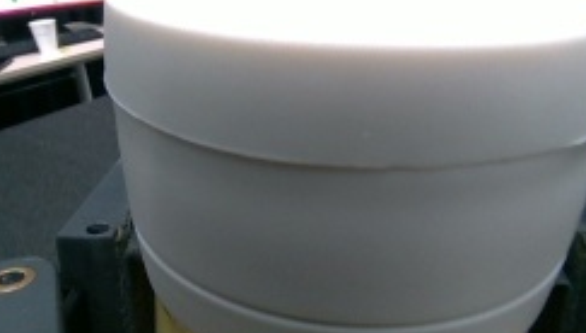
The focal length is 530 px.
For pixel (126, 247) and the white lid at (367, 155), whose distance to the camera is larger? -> Pixel (126, 247)
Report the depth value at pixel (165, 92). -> 51 millimeters
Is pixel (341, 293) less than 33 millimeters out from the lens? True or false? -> False
